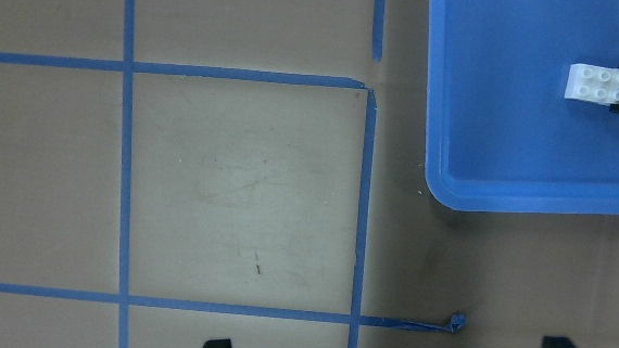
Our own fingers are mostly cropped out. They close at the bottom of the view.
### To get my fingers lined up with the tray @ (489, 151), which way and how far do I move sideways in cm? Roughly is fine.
12 cm right.

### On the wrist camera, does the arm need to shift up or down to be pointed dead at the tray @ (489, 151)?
Up.

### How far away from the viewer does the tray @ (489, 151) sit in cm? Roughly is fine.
Roughly 49 cm.

